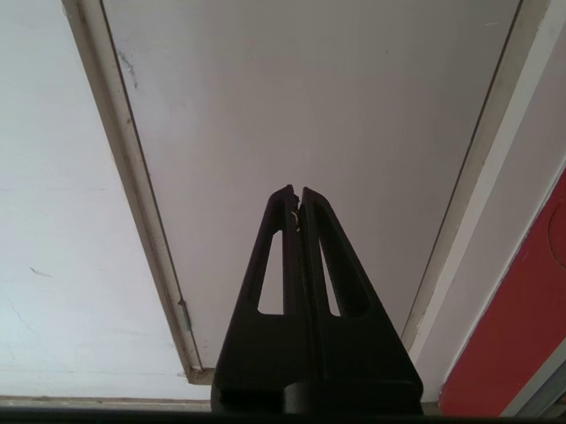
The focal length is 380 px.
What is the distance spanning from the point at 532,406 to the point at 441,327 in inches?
7.74

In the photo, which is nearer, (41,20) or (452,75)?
(41,20)

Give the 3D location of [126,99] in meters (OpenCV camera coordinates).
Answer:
(-0.218, -0.157, 0.522)

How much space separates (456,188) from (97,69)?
0.553m

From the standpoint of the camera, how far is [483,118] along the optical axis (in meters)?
0.549

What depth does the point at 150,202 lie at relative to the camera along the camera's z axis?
634mm

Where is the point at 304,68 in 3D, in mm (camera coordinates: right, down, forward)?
(27, -186, 498)

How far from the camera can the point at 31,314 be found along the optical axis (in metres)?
0.782

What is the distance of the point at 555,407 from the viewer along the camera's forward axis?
0.635 meters

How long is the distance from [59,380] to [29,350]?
0.472 ft

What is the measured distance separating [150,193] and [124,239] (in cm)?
9.9

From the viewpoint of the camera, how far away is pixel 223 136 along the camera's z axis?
0.558 m

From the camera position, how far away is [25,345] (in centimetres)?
86.3

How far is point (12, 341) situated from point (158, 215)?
544 millimetres

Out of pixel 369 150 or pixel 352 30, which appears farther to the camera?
pixel 369 150

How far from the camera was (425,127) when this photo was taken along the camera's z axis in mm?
554

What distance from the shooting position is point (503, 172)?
1.842 feet

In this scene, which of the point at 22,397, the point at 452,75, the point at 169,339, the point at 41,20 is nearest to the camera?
the point at 41,20

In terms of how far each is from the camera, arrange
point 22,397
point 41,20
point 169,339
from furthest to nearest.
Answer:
point 22,397 > point 169,339 > point 41,20

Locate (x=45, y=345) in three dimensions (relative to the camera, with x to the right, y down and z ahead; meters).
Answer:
(-0.554, 0.313, 0.858)

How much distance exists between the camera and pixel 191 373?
37.89 inches

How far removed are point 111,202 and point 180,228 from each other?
124mm

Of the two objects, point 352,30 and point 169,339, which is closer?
point 352,30
